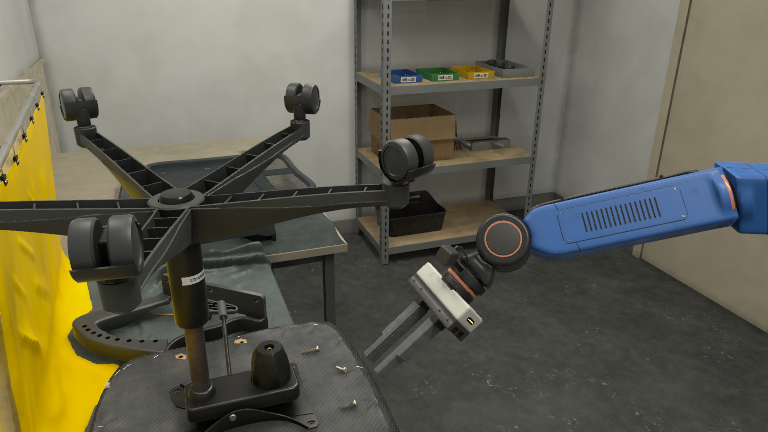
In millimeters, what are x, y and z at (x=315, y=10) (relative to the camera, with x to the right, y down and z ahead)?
(-348, -1043, 3034)

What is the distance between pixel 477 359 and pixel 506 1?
6.685 ft

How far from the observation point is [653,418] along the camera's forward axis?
212.6 cm

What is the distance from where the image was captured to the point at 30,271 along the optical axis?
3.660ft

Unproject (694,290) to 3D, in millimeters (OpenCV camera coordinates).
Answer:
(1545, 371, 2974)

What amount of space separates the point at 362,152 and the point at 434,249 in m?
0.68

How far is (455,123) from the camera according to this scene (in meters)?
3.13

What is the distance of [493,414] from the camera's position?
2136mm

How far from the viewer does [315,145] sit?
3299 mm

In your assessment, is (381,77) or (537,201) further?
(537,201)

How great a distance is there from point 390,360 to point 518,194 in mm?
3130

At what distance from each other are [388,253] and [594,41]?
67.76 inches

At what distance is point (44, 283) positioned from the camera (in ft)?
4.04

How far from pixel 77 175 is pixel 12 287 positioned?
1.44m

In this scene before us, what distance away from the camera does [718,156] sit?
274.2 cm

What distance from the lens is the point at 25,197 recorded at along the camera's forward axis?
118.9 cm

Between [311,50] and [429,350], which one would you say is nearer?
[429,350]

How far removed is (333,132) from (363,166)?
10.90 inches

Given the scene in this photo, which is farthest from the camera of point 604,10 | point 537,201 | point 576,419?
point 537,201

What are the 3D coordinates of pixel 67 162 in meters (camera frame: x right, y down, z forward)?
(-1.261, -0.213, 2.381)

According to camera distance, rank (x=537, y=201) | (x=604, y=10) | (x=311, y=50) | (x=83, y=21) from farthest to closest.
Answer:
(x=537, y=201)
(x=604, y=10)
(x=311, y=50)
(x=83, y=21)

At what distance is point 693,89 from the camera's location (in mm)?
2824

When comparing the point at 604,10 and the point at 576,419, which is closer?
the point at 576,419
